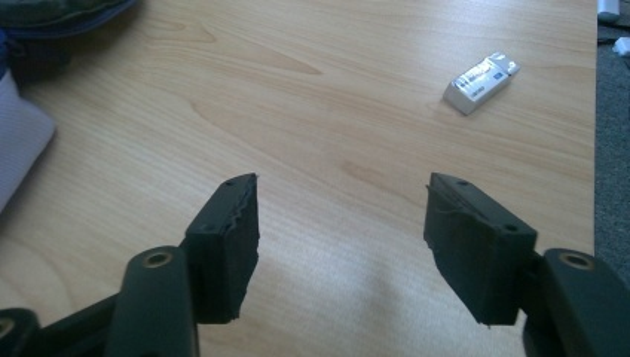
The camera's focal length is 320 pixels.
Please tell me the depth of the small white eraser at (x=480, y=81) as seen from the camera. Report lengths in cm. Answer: About 17.3 centimetres from the camera.
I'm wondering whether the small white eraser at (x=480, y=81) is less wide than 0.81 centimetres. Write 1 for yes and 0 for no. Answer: 0
